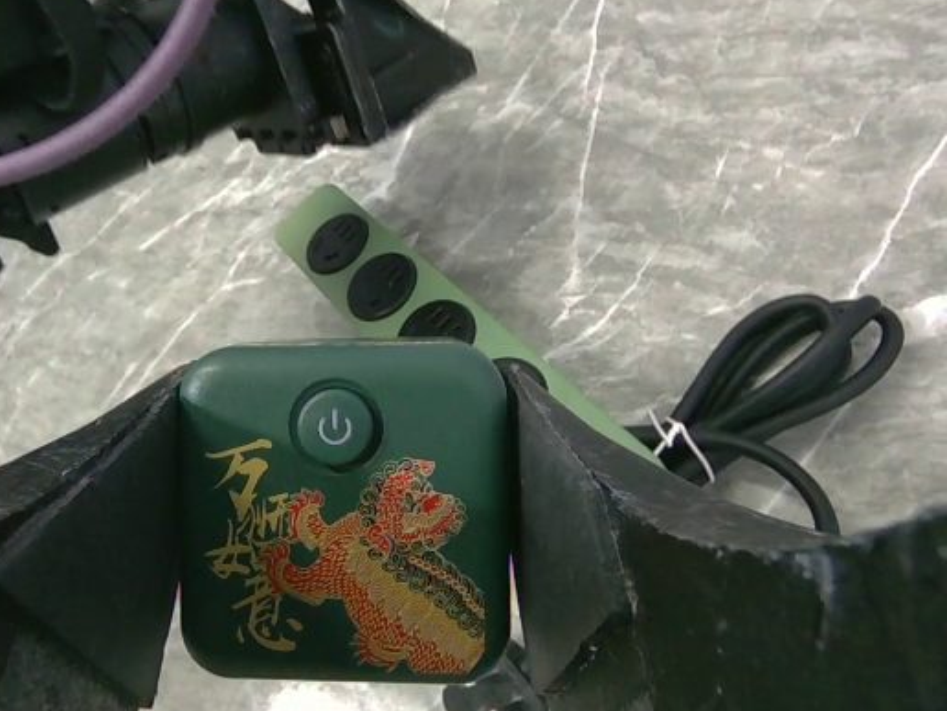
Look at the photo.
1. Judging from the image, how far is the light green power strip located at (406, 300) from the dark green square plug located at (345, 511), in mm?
213
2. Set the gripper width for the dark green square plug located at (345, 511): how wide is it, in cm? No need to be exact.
5
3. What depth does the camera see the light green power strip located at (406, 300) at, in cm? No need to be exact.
33
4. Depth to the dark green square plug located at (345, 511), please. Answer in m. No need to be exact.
0.12
